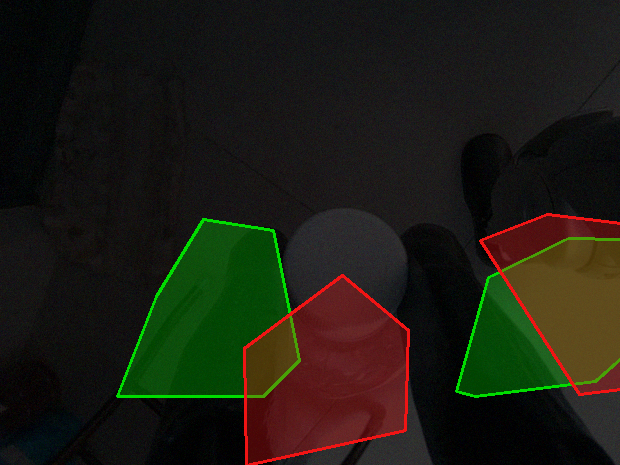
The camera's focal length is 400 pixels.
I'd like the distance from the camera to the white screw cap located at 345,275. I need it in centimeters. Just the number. 8
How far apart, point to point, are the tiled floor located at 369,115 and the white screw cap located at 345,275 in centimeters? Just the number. 57
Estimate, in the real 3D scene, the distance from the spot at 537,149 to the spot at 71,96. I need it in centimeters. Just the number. 80
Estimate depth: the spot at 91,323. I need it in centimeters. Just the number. 89
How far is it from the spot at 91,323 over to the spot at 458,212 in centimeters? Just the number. 82
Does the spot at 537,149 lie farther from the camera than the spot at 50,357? no
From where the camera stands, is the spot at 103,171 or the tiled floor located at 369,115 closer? tiled floor located at 369,115
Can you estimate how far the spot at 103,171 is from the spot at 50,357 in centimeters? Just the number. 52
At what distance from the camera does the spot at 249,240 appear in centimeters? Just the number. 9
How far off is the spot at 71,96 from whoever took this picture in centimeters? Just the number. 75
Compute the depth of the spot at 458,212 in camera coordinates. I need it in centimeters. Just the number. 61
